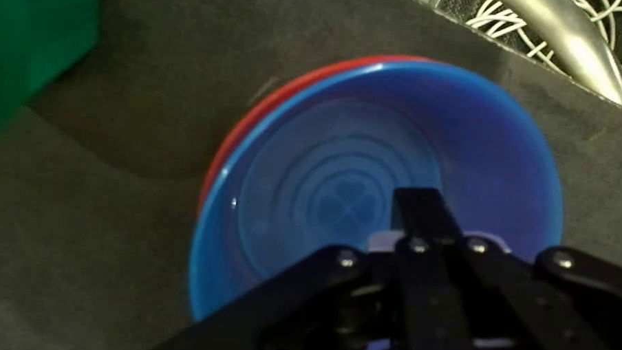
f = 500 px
3D distance between the spot at pixel (x=86, y=97) and the spot at pixel (x=612, y=37) (cm) = 120.4
the spot at pixel (x=595, y=159) z-depth (cm) = 21.5
the spot at pixel (x=175, y=28) depth estimate (cm) = 18.8
range to the spot at pixel (x=612, y=37) (cm) = 109.3
closer to viewer the spot at pixel (x=71, y=45) vs the spot at pixel (x=166, y=126) = spot at pixel (x=71, y=45)
